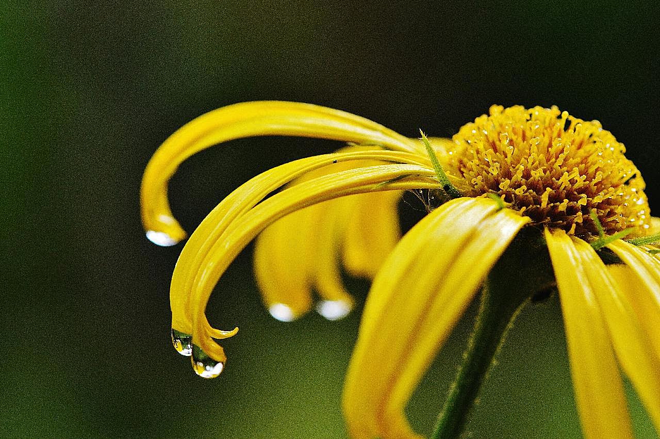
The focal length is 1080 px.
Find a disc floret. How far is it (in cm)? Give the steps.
Position in the image: (551, 169)
Edges: (455, 135), (647, 205)
Size in pixels = √((647 − 455)² + (205 − 135)²) = 204 px
Real size ≈ 1.8 cm
Depth = focal length × real size / size in pixels = 1080 × 1.8 / 204 = 9.5 cm
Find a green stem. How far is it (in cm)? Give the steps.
Position in the image: (476, 361)
Edges: (445, 438), (503, 296)
Size in pixels = √((503 − 445)² + (438 − 296)²) = 153 px
Real size ≈ 1.2 cm
Depth = focal length × real size / size in pixels = 1080 × 1.2 / 153 = 8.5 cm
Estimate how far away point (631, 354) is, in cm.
7.2
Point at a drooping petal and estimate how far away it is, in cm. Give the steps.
Position in the image: (240, 129)
Edges: (143, 180), (414, 141)
Size in pixels = √((414 − 143)² + (180 − 141)²) = 274 px
Real size ≈ 2.6 cm
Depth = focal length × real size / size in pixels = 1080 × 2.6 / 274 = 10.2 cm
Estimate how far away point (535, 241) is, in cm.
8.7
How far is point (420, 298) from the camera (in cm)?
7.0
